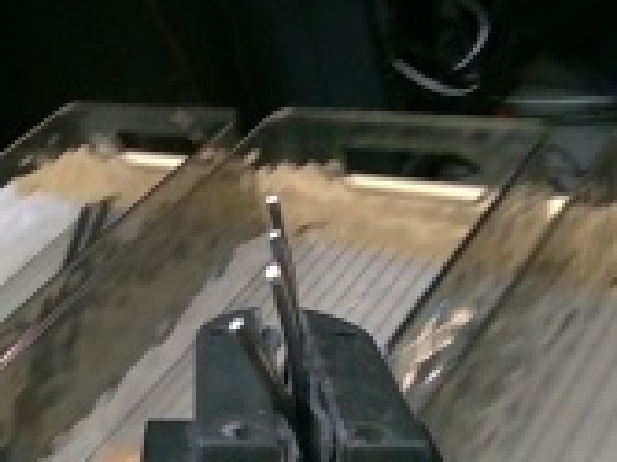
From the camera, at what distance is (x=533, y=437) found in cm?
32.9

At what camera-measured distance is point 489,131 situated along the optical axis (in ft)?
1.290

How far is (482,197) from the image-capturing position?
0.417 metres

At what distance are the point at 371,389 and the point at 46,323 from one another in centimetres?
30.0

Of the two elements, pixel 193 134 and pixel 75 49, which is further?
pixel 75 49

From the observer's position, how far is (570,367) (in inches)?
14.06

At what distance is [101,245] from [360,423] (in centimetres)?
32.4

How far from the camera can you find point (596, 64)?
5.608ft

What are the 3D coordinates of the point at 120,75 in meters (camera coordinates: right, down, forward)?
(-0.339, -0.276, 1.434)

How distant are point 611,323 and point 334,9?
1.170 m

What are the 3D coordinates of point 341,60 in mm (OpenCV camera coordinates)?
(52, -302, 1507)

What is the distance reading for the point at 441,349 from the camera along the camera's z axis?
0.308 metres

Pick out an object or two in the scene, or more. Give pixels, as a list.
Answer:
- tines [282,286]

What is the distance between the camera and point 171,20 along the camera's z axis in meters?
1.514

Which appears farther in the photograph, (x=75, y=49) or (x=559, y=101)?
(x=559, y=101)

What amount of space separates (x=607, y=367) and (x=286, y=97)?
4.266 feet

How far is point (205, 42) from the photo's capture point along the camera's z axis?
1.591 meters
